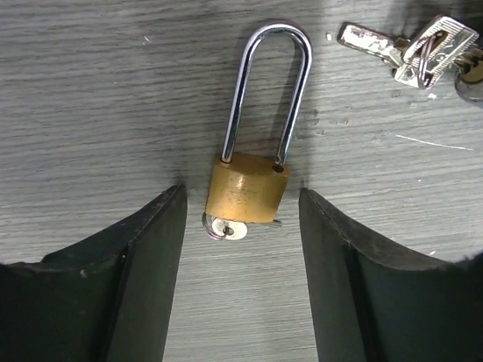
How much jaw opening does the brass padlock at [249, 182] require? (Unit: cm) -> Roughly 2.5 cm.
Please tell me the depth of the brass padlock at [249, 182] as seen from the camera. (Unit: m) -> It's roughly 0.131 m from the lens.
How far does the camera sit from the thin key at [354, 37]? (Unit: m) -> Maybe 0.111 m.
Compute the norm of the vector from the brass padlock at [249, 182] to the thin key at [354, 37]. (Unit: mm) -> I'd say 63 mm.
